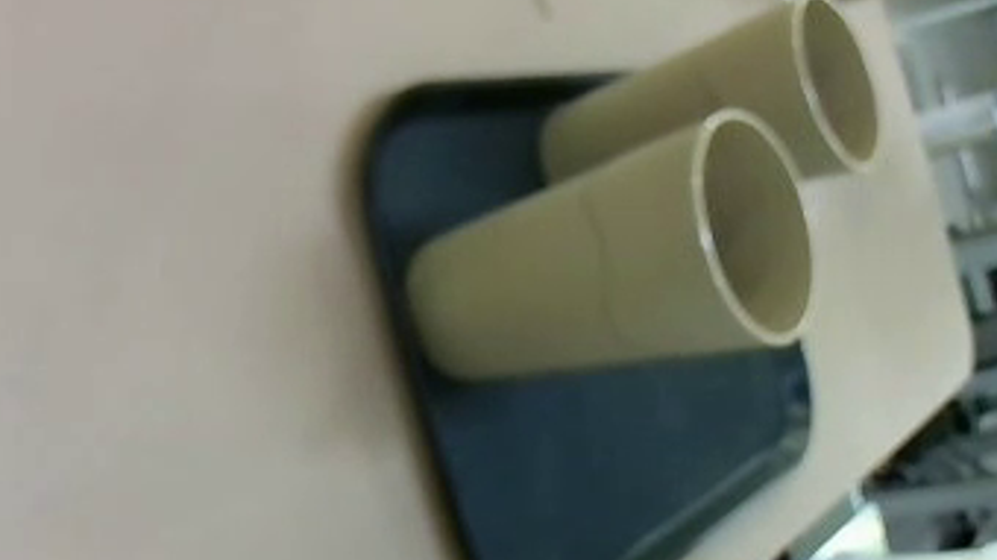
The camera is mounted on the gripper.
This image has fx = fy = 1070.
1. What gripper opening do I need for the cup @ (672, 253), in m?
Maybe 0.071 m.
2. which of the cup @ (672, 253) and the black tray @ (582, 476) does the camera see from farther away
Probably the black tray.
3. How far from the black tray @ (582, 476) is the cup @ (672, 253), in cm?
Best guess: 19.5 cm.
